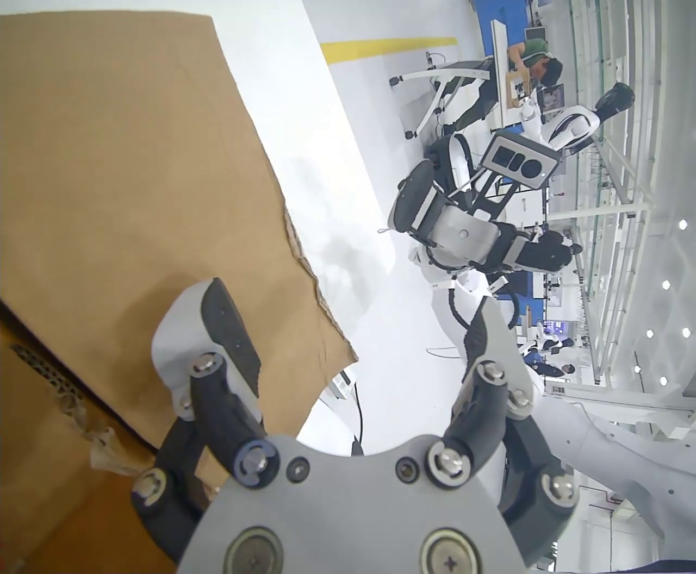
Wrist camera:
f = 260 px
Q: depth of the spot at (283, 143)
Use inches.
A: 13.4 in
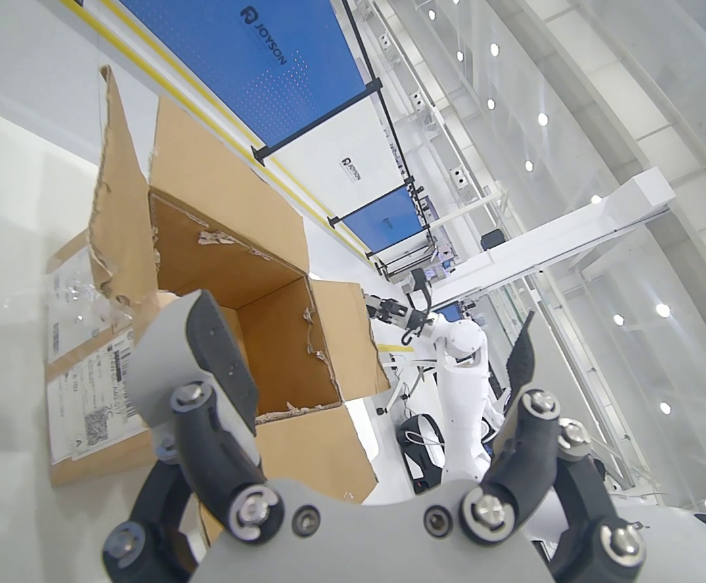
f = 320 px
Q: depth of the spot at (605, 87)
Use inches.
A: 216.1 in
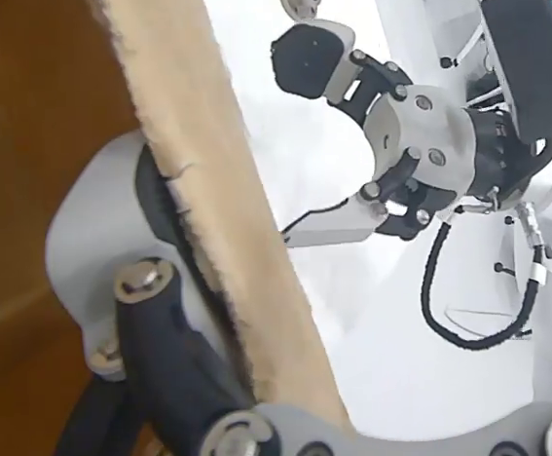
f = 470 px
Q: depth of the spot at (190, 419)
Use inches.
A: 3.1 in
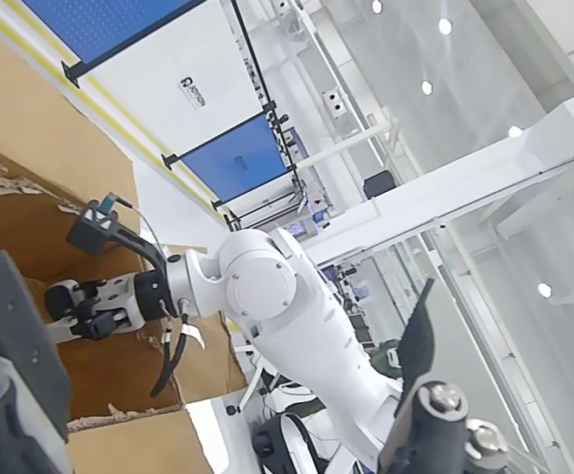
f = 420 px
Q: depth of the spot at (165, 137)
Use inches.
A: 135.6 in
